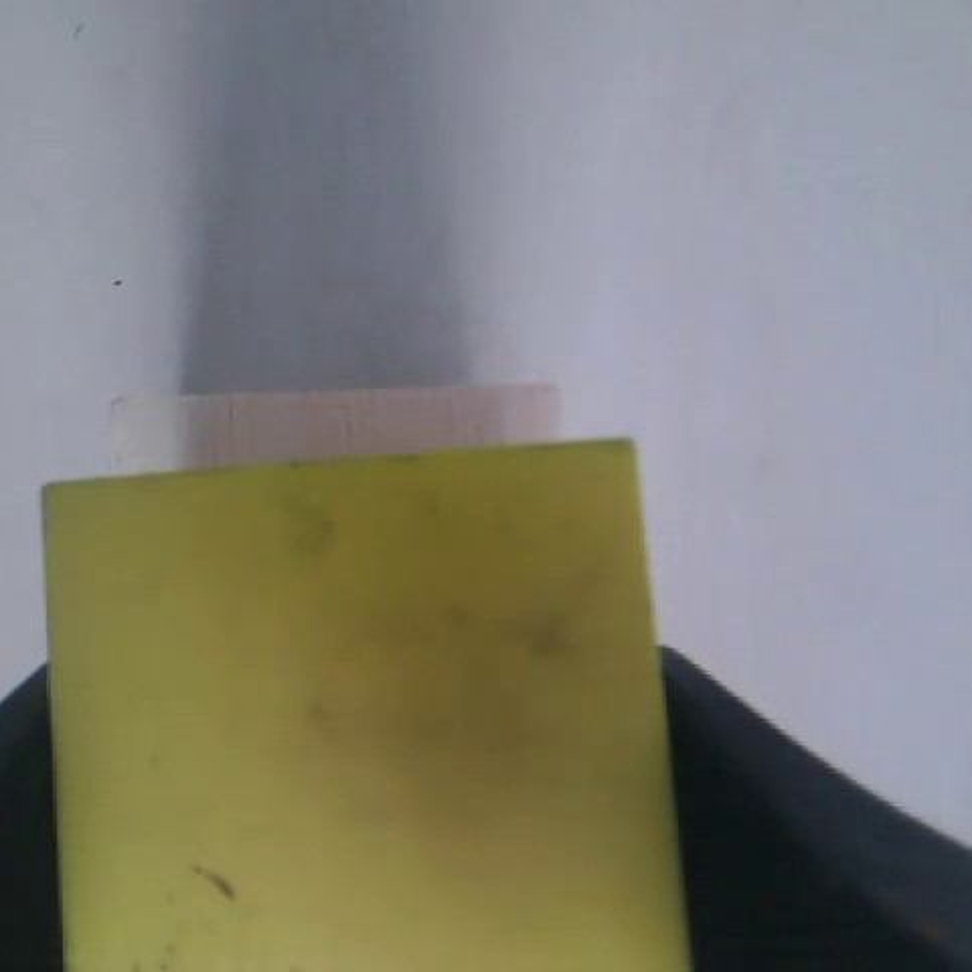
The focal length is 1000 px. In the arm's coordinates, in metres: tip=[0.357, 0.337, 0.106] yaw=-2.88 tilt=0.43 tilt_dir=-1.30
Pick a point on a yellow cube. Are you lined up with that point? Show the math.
Yellow cube: at (355, 709)
Spot straight below the gripper: (364, 726)
Offset right in the picture ~ -0.002 m
Offset up in the picture ~ 0.007 m
Picture right, in the arm's axes = (cos(yaw), sin(yaw)) = (cos(-2.88), sin(-2.88)) = (-0.966, -0.259)
Picture up, in the arm's axes = (-sin(yaw), cos(yaw)) = (0.259, -0.966)
Move = offset right * picture right + offset up * picture up = -0.002 * (-0.966, -0.259) + 0.007 * (0.259, -0.966) = (0.004, -0.006) m
New position = tip + move = (0.357, 0.337) + (0.004, -0.006) = (0.361, 0.331) m
Length of the move = sqrt(0.004**2 + (-0.006)**2) = 0.007 m
Lined up (within 0.02 m)? 0.007 < 0.02, so yes
